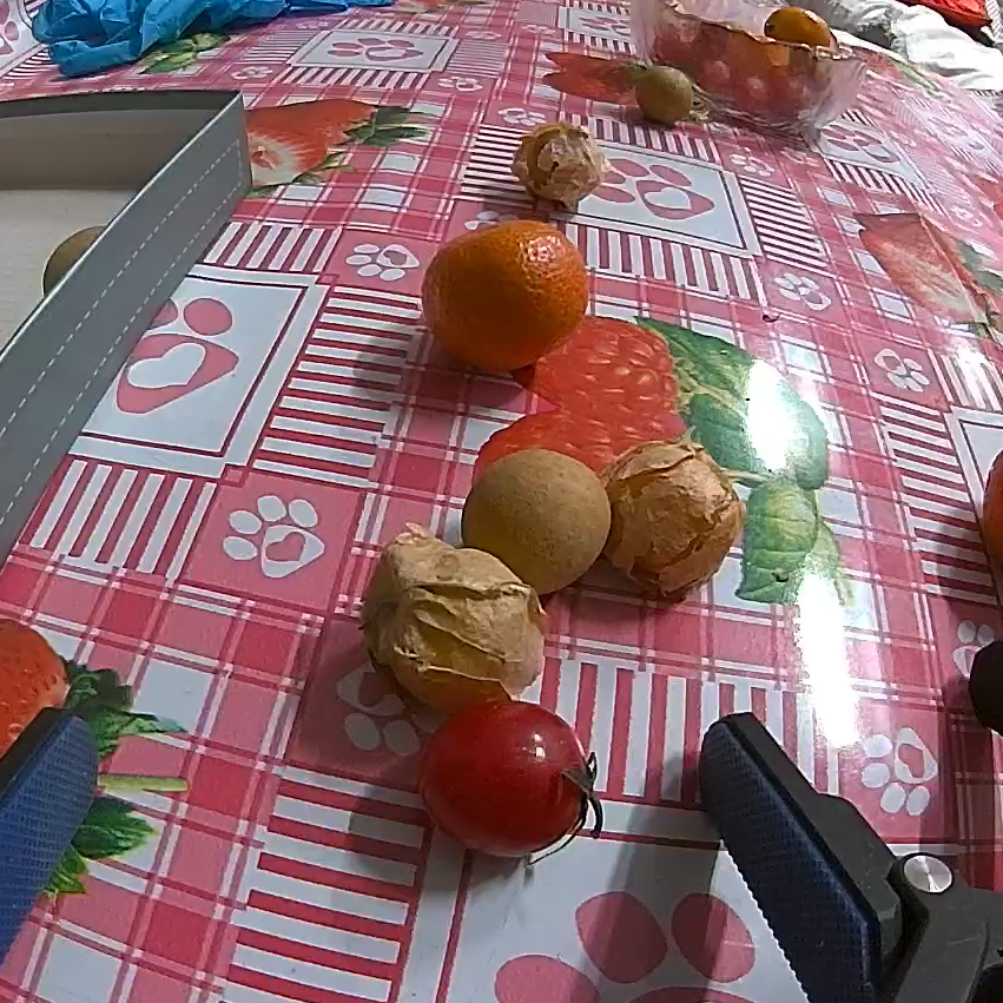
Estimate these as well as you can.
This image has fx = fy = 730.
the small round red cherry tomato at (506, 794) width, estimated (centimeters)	2.3
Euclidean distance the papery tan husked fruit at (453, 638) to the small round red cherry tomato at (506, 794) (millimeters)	23
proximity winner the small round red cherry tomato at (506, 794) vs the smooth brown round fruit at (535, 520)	small round red cherry tomato
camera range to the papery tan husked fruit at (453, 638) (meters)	0.101
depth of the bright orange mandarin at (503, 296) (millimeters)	144
